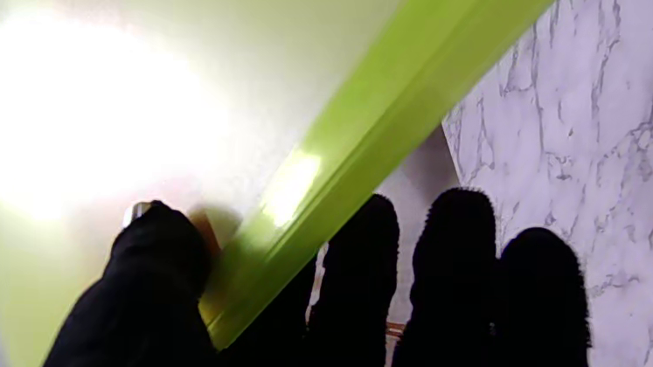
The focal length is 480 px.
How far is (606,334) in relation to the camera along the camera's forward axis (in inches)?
11.95

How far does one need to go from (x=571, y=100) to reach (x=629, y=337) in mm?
159

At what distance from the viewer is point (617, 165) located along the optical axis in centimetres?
29.1

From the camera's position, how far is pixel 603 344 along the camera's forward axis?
12.03 inches

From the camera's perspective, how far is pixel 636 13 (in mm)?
273

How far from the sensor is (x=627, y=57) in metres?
0.281

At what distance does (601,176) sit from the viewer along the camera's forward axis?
12.10 inches

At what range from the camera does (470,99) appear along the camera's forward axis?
0.563m

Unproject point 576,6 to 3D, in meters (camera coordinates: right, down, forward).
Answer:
(0.160, -0.112, 0.333)

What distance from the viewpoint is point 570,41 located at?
1.119ft

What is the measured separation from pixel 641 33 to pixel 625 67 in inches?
0.77

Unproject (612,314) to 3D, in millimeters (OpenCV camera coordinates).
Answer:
(177, 82, 297)

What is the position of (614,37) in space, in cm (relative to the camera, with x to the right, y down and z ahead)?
(16.3, -8.1, 29.2)

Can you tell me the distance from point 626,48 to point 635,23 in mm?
14

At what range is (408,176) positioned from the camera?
28.95 inches

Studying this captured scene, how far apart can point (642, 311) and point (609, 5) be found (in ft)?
0.574
